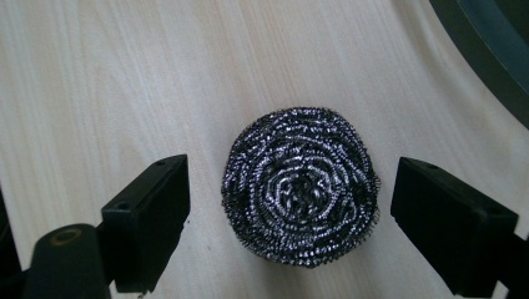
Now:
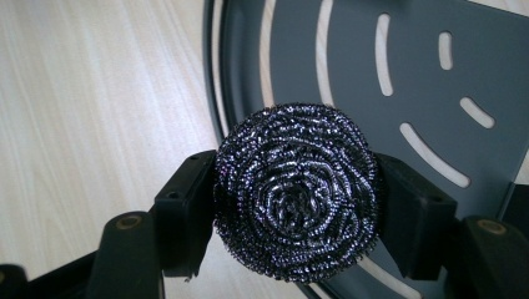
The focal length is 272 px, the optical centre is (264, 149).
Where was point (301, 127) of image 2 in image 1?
moved
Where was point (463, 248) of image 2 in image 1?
on the gripper
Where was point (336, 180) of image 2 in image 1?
moved
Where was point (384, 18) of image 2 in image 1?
out of view
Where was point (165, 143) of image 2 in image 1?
out of view
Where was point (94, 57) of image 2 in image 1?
out of view
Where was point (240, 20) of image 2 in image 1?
out of view
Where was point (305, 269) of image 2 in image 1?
on the gripper
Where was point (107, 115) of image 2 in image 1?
out of view
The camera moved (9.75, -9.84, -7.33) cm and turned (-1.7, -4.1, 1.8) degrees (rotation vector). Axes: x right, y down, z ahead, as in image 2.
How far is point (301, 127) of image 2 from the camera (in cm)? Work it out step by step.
In image 1: it moved, so can't triangulate
Depth by eye ~ 7.1 cm
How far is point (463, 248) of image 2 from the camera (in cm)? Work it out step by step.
In image 1: it moves with the camera, so can't triangulate
Depth by eye ~ 6.0 cm
